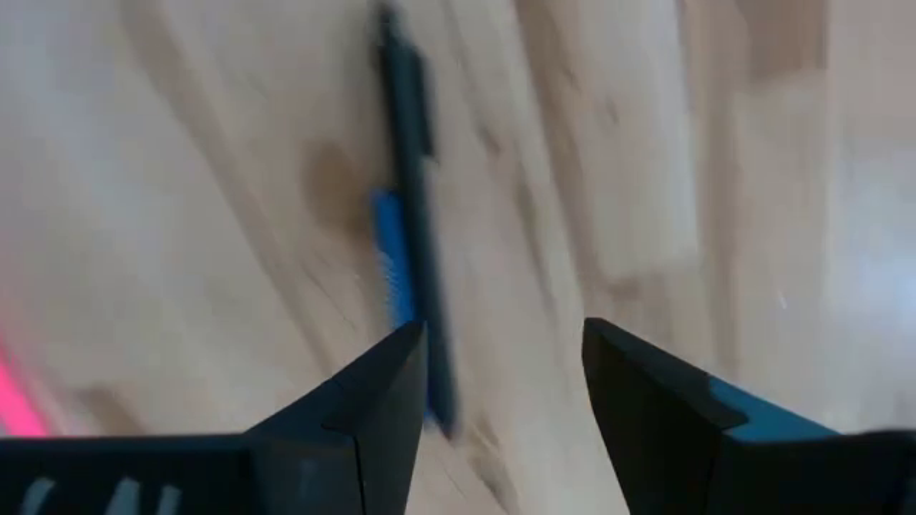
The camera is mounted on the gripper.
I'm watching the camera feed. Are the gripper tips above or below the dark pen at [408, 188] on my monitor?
below
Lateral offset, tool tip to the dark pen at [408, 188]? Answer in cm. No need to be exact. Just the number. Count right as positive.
-3
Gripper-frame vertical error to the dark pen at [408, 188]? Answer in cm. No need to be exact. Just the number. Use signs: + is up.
3
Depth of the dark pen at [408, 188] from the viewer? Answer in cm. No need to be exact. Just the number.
14
